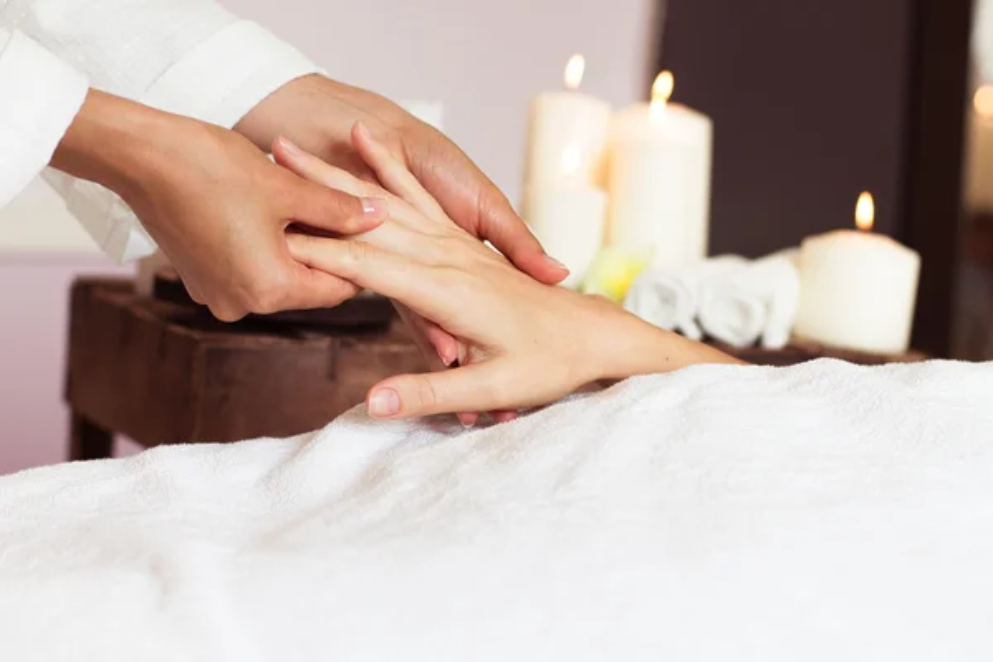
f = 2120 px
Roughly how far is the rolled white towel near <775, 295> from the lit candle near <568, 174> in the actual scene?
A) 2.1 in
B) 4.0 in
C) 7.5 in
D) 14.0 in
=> C) 7.5 in
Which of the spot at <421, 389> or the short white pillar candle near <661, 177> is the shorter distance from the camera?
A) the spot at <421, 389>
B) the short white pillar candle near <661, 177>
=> A) the spot at <421, 389>
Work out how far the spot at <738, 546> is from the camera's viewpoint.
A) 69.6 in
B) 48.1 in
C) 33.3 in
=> C) 33.3 in
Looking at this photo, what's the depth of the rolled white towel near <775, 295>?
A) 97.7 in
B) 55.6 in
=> B) 55.6 in
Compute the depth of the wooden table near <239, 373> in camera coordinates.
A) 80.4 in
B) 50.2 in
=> B) 50.2 in
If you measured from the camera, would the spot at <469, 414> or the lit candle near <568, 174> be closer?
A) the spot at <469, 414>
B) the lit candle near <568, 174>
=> A) the spot at <469, 414>
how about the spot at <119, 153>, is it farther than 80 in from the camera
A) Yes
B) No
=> B) No
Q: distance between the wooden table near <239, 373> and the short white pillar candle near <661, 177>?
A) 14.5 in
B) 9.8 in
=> A) 14.5 in
